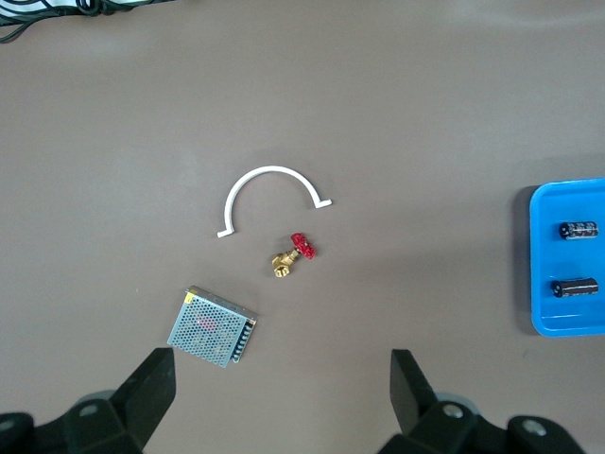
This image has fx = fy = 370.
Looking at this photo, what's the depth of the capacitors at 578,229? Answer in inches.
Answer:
It's roughly 23.8 inches from the lens.
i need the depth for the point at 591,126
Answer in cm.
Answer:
Roughly 61.9 centimeters from the viewpoint.
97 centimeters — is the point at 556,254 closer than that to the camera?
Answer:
yes
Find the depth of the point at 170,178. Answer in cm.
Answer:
63.3 centimeters or so.
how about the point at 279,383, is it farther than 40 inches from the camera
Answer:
no
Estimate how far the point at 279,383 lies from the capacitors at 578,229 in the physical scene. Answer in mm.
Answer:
My estimate is 578 millimeters.
